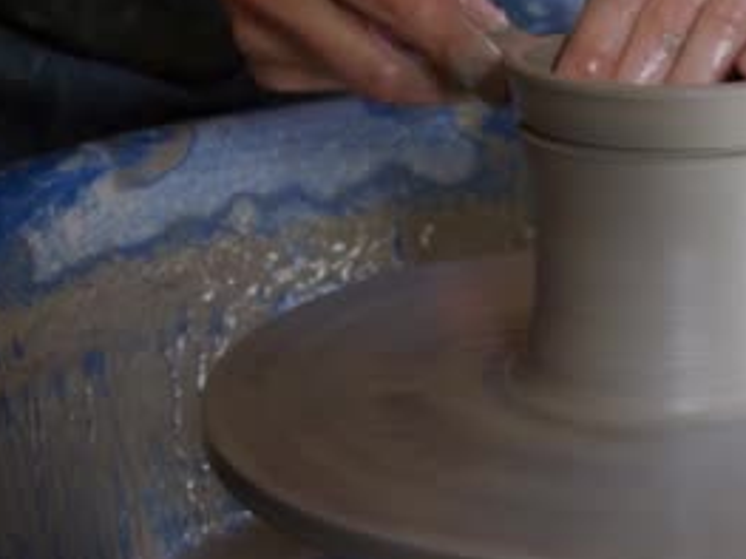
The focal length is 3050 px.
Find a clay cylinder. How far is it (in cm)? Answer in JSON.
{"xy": [667, 248], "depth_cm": 94.7}
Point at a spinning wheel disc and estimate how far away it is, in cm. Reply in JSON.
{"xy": [673, 497], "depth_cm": 91.6}
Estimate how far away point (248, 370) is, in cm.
100.1
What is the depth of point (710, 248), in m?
0.95
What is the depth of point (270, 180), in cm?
122.6
